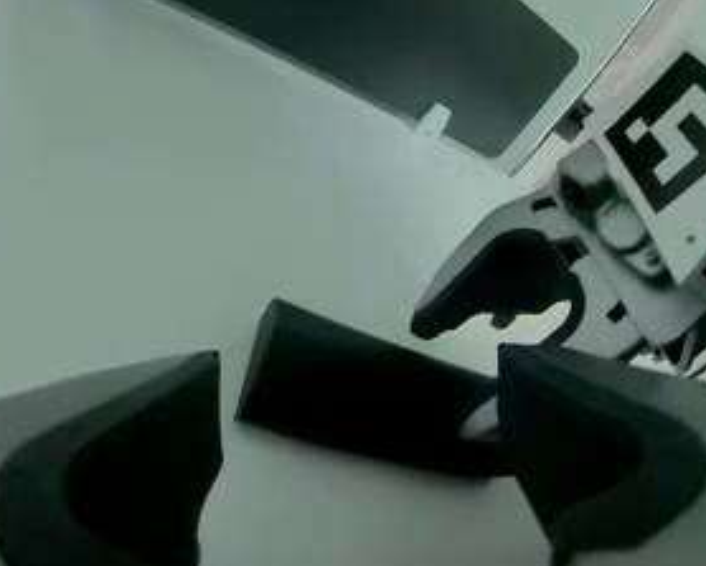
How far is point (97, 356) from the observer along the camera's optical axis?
15.4 centimetres

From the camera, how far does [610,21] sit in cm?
61.0

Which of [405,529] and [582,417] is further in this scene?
[405,529]

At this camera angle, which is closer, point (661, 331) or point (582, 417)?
point (582, 417)

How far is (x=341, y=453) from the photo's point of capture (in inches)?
7.72

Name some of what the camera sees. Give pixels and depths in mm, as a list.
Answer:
- case [321,381]: 193 mm

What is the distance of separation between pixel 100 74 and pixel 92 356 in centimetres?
23.1

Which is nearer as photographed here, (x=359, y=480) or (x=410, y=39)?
(x=359, y=480)

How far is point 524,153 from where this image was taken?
2.979ft

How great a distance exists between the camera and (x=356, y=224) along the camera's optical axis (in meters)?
0.323

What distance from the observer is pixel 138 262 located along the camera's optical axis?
0.616ft

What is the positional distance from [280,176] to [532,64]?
18.41 inches

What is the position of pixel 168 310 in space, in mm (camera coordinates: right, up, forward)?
(-90, -16, 184)

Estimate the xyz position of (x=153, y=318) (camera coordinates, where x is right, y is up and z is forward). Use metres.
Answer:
(-0.094, -0.020, 0.177)

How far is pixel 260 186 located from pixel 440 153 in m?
0.374

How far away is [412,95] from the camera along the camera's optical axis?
52.9 centimetres

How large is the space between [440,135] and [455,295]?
0.454 metres

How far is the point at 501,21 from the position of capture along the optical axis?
1.442 feet
